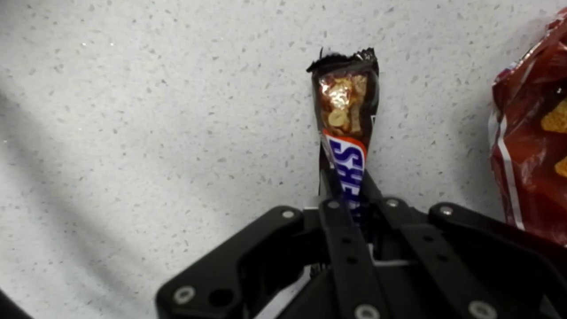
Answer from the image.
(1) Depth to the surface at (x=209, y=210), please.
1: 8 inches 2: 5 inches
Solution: 1
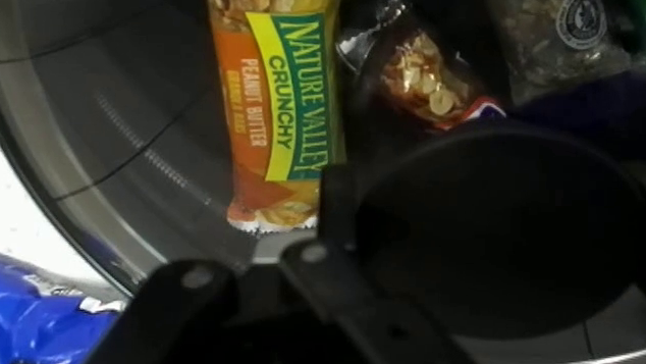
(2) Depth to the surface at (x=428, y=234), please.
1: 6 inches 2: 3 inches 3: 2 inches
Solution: 1
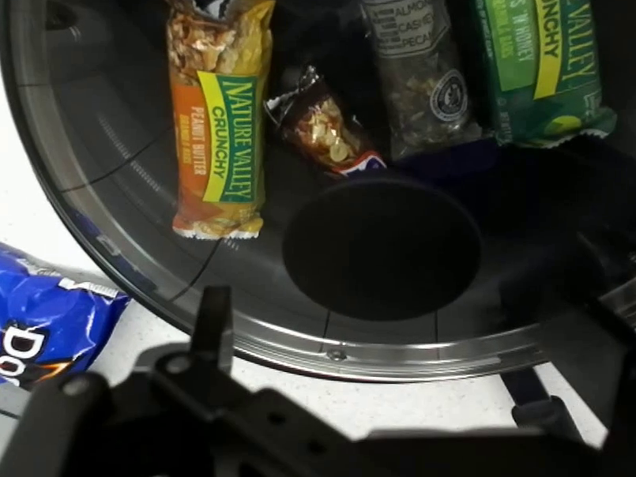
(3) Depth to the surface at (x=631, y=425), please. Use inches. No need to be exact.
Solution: 4 inches
